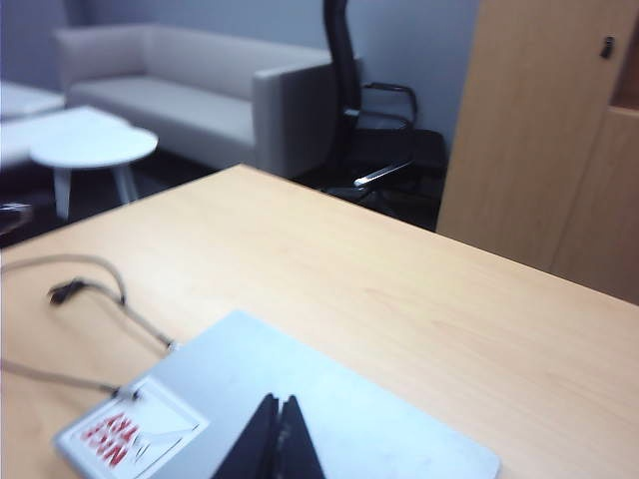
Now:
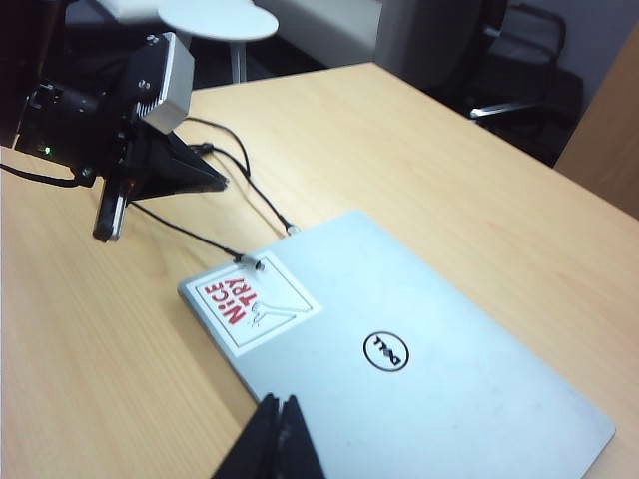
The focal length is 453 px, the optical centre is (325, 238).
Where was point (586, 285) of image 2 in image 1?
[458, 325]
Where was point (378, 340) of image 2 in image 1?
hidden
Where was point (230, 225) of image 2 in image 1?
[108, 358]
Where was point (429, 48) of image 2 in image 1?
[305, 134]
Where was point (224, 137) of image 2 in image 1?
[94, 269]
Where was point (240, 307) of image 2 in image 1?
[121, 445]
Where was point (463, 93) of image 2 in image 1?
[345, 167]
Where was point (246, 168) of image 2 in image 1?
[120, 294]
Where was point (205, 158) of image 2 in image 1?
[74, 296]
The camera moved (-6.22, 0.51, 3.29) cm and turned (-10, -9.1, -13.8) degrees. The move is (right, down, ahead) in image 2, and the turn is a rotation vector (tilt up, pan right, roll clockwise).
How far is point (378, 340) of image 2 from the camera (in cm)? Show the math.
Same point in image 1: hidden, so can't triangulate
Depth by eye ≈ 39.8 cm
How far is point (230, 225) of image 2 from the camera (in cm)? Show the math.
Same point in image 1: (108, 358)
Lens distortion: small
Corrected for the turn = (108, 358) rotated by (10, 9.1, 13.8) degrees = (183, 230)
Shift in x = 183 - 230 = -47 px
Pixels from centre = 183 - 325 = -142 px
Depth = (focal length × move right - pixels from centre × move ahead) / shift = (453 × (-6.22) - (-142) × 3.29) / (-47) = (-2817.66 - (-467.18)) / (-47) = -2350.48 / (-47) = 50.0 cm
